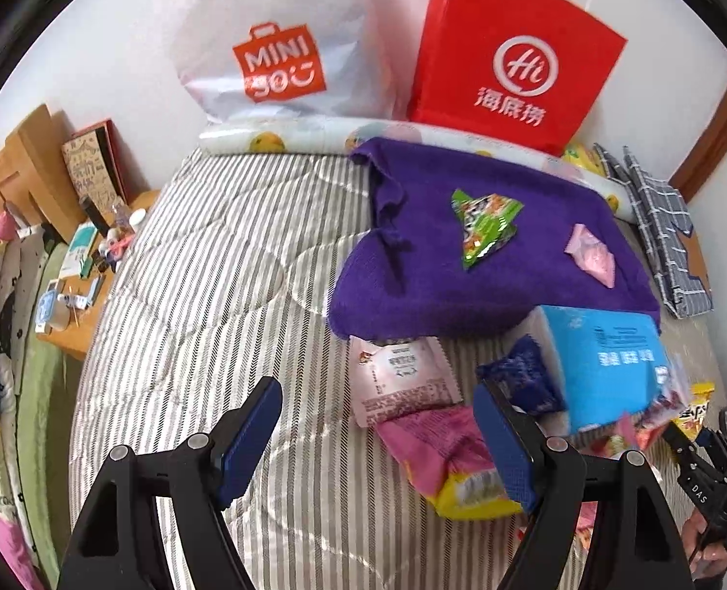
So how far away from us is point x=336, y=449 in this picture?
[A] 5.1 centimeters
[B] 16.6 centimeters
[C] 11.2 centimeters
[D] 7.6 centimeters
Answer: B
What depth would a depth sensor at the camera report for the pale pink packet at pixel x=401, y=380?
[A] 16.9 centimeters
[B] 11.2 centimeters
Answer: A
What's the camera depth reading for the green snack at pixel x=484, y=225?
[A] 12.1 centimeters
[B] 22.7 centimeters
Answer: B
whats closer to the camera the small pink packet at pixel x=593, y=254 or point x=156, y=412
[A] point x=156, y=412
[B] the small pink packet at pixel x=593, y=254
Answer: A
